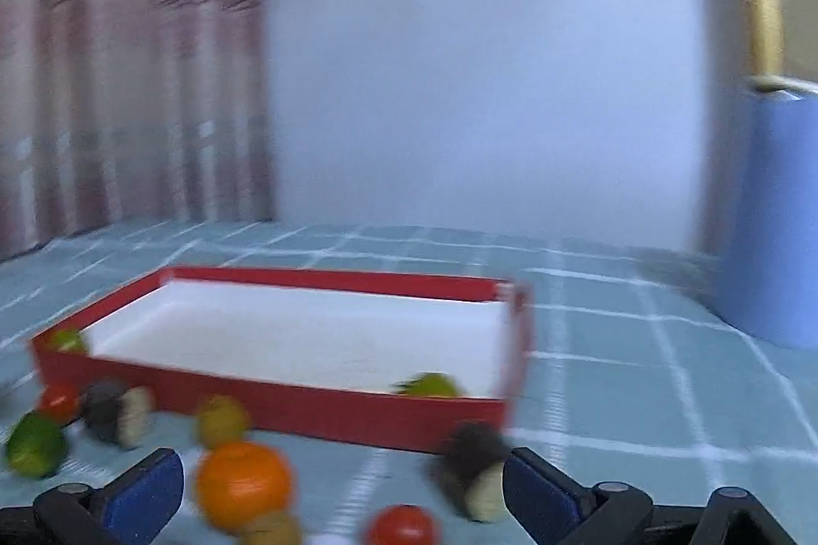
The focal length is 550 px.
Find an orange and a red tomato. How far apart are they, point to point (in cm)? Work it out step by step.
Orange: at (241, 479), depth ≈ 21.7 cm
Red tomato: at (401, 539), depth ≈ 19.7 cm
Difference across the image ≈ 6.6 cm
Depth difference = 21.7 - 19.7 = 2.0 cm
Distance = √(difference across the image² + depth difference²) = √(6.6² + 2.0²) = 6.9 cm
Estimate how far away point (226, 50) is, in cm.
135.8
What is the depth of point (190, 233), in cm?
78.3
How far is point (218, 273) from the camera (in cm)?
48.9
